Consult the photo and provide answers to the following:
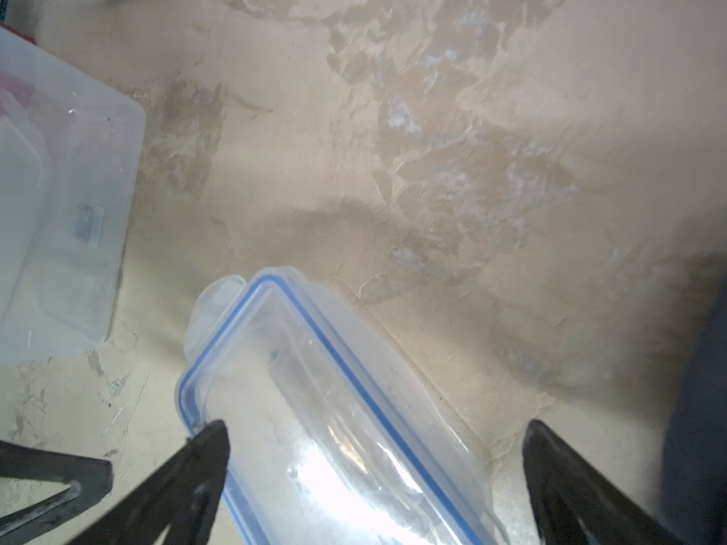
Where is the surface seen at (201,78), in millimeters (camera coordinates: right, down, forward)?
(-128, -143, 246)

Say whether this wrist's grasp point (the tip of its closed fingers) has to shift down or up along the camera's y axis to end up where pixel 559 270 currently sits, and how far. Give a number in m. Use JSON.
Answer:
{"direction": "up", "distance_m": 0.051}

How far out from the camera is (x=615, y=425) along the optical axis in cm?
12.3

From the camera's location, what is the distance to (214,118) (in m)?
0.24

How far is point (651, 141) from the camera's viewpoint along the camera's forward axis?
123 millimetres

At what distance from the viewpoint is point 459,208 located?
0.15 meters

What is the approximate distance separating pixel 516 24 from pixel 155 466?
35.7 cm

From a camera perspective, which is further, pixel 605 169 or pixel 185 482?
pixel 605 169

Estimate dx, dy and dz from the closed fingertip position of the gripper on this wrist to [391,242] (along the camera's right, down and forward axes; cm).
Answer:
(1.1, -6.6, 7.4)

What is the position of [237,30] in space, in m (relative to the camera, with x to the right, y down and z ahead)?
(-0.093, -0.169, 0.232)

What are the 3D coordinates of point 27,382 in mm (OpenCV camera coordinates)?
(-343, 105, 330)

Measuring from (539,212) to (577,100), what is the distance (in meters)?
0.05

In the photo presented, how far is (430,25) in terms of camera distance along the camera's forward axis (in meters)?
0.17

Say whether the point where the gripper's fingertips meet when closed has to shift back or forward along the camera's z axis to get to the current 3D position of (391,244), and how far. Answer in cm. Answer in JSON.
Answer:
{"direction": "forward", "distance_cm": 7.4}

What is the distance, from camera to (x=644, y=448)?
11.9cm

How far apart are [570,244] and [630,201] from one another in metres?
0.03

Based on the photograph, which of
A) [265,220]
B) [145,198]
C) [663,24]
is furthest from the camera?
[145,198]

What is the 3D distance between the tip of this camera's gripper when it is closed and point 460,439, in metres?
0.07

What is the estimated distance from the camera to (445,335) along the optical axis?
0.508 feet

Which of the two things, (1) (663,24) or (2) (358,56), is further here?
(2) (358,56)

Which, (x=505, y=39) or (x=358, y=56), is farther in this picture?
(x=358, y=56)

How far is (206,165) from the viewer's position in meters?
0.24

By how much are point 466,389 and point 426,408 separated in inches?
0.90

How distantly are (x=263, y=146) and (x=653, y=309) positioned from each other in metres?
0.23

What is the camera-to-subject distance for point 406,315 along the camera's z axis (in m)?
0.16

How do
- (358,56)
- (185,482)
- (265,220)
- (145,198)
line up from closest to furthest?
(185,482) → (358,56) → (265,220) → (145,198)

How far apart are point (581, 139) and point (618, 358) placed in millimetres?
91
